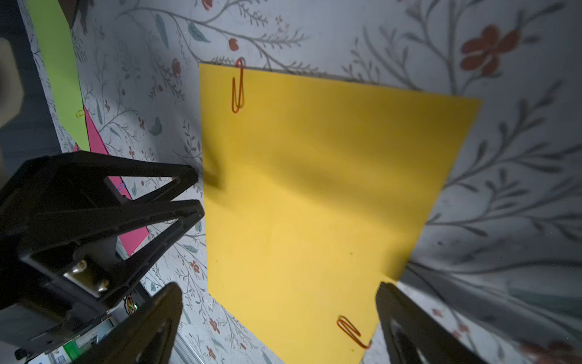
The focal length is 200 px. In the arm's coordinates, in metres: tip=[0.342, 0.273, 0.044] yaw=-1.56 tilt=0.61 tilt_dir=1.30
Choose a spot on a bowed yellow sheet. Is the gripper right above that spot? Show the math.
Bowed yellow sheet: at (328, 163)
Going straight down, the gripper lands at: (316, 252)
Offset right in the picture ≈ 0.005 m
Offset up in the picture ≈ 0.053 m
Picture right, in the arm's axes = (cos(yaw), sin(yaw)) = (cos(-1.56), sin(-1.56)) = (0.011, -1.000)
Picture up, in the arm's axes = (-sin(yaw), cos(yaw)) = (1.000, 0.011)
Move = offset right × picture right + offset up × picture up = 0.005 × (0.011, -1.000) + 0.053 × (1.000, 0.011) = (0.053, -0.004) m
Goal = tip + move = (0.342, 0.273) + (0.053, -0.004) = (0.395, 0.269) m
Length of the move = √(0.053² + (-0.004)²) = 0.053 m
Lined up (within 0.02 m)? 0.053 ≥ 0.02, so no
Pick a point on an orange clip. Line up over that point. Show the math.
Orange clip: at (344, 324)
Going straight down, the gripper lands at: (316, 252)
Offset right in the picture ≈ 0.021 m
Offset up in the picture ≈ -0.041 m
Picture right, in the arm's axes = (cos(yaw), sin(yaw)) = (cos(-1.56), sin(-1.56)) = (0.011, -1.000)
Picture up, in the arm's axes = (-sin(yaw), cos(yaw)) = (1.000, 0.011)
Move = offset right × picture right + offset up × picture up = 0.021 × (0.011, -1.000) + (-0.041) × (1.000, 0.011) = (-0.041, -0.021) m
Goal = tip + move = (0.342, 0.273) + (-0.041, -0.021) = (0.301, 0.252) m
Length of the move = √((-0.041)² + (-0.021)²) = 0.046 m
Lined up already (within 0.02 m)? 0.046 ≥ 0.02, so no
